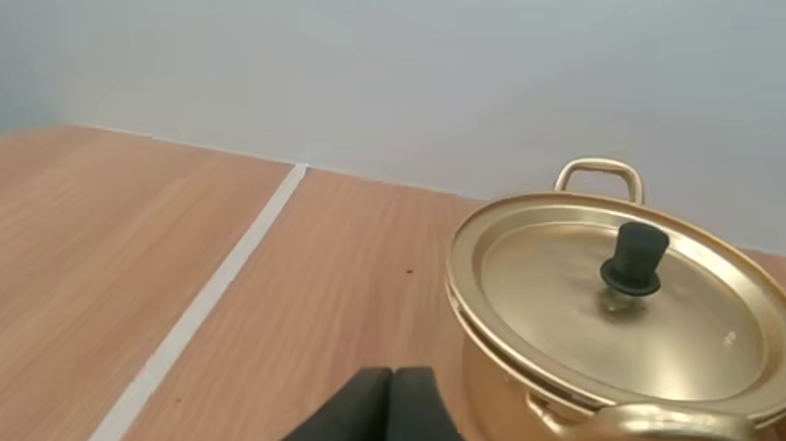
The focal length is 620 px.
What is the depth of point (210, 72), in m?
0.462
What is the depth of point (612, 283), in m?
0.276
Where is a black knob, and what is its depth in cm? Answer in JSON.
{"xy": [635, 260], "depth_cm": 27.3}
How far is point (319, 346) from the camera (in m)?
0.326
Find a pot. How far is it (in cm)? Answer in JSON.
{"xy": [616, 351], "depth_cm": 24.7}
